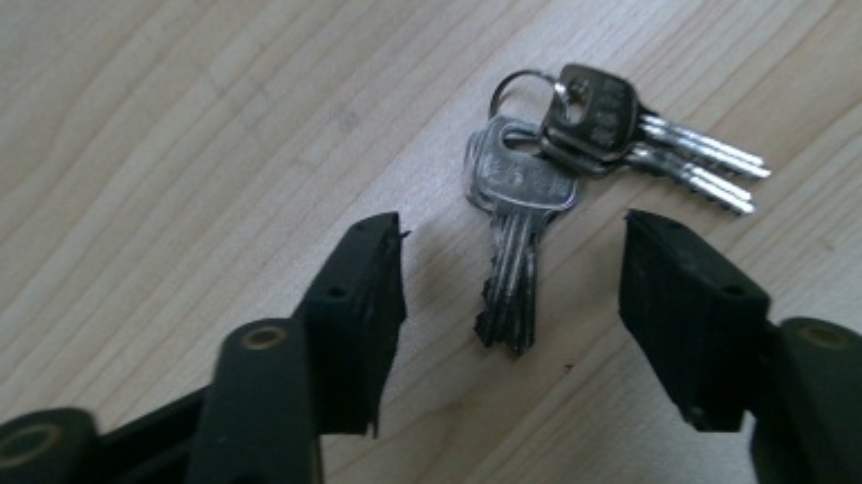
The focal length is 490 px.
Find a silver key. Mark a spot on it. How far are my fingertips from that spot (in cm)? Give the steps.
Where the fingertips would meet: at (507, 249), depth ≈ 11.2 cm
Silver key: at (520, 189), depth ≈ 11.2 cm
Ahead = object depth − fingertip depth = 11.2 − 11.2 = 0.0 cm
Right of the fingertips ≈ 0.3 cm
Down from the fingertips ≈ -1.4 cm
Total distance = √(ahead² + right² + down²) = √(0.0² + 0.3² + (-1.4)²) = 1.4 cm
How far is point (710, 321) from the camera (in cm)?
6.7
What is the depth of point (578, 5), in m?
0.12
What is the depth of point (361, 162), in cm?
12.0
